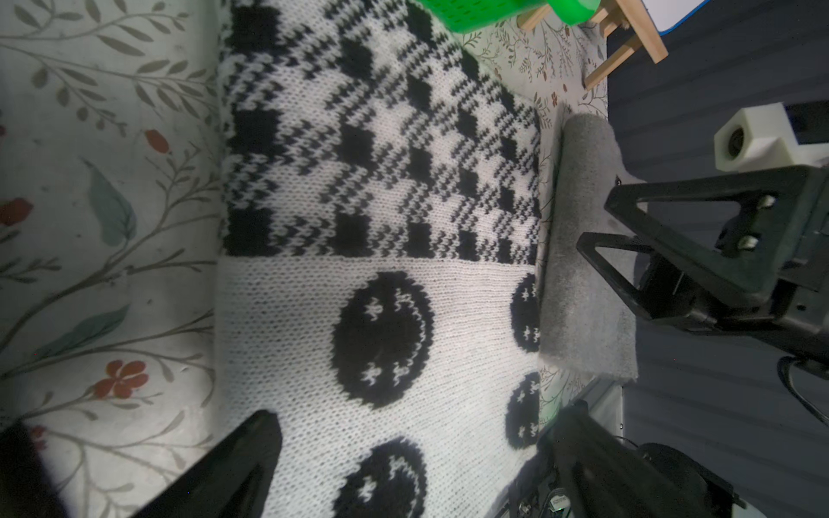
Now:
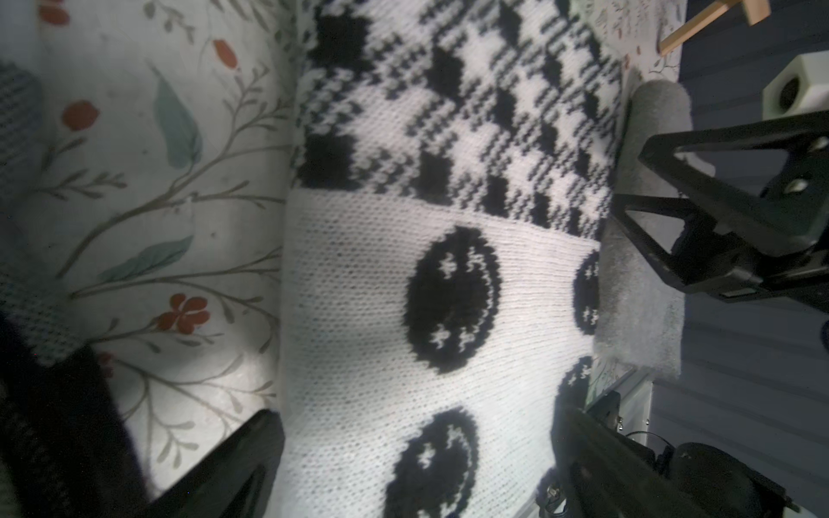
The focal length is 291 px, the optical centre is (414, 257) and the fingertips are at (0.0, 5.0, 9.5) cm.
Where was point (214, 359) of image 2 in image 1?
[154, 418]
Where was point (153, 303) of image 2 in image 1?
[89, 372]
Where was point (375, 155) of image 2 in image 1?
[291, 223]
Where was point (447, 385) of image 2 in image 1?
[384, 418]
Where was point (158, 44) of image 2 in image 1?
[91, 141]
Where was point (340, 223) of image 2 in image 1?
[263, 285]
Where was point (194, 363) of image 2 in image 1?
[133, 424]
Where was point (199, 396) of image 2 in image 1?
[138, 456]
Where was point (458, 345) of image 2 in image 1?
[392, 379]
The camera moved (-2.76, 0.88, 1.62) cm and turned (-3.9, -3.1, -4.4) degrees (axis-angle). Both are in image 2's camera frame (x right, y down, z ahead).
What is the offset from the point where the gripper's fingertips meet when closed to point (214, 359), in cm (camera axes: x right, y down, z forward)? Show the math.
Same point in image 1: (154, 418)
Lens distortion: small
With the camera's turn undone = (154, 418) rotated by (3.9, 3.1, 4.4) degrees = (179, 369)
Parallax in x = 179 − 214 = -35 px
Pixels from centre = 179 − 414 = -235 px
Depth = (focal length × move right − pixels from centre × move ahead) ÷ parallax = (291 × (-2.76) − (-235) × 1.62) ÷ (-35) = (-803.16 − (-380.7)) ÷ (-35) = -422.46 ÷ (-35) = 12.1 cm
Right of the camera ≈ -8.3 cm
Down from the camera ≈ 4.0 cm
Offset = (right, down, depth) − fingertips = (-8.3, 4.0, 12.1) − (0.0, 5.0, 9.5) = (-8.3, -1.0, 2.6) cm
Would the fingertips close on that exact spot? no
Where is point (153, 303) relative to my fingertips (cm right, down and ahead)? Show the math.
Same point in image 1: (89, 372)
Lens distortion: small
With the camera's turn undone = (89, 372) rotated by (3.9, 3.1, 4.4) degrees = (122, 321)
Parallax in x = 122 − 153 = -31 px
Pixels from centre = 122 − 414 = -292 px
Depth = (focal length × move right − pixels from centre × move ahead) ÷ parallax = (291 × (-2.76) − (-292) × 1.62) ÷ (-31) = (-803.16 − (-473.04)) ÷ (-31) = -330.12 ÷ (-31) = 10.6 cm
Right of the camera = (x − centre x) × depth ÷ focal length = (153 − 414) × 10.6 ÷ 291 = -9.5 cm
Down from the camera = (y − centre y) × depth ÷ focal length = (303 − 257) × 10.6 ÷ 291 = 1.7 cm
Offset = (right, down, depth) − fingertips = (-9.5, 1.7, 10.6) − (0.0, 5.0, 9.5) = (-9.5, -3.3, 1.1) cm
Would the fingertips close on that exact spot? no
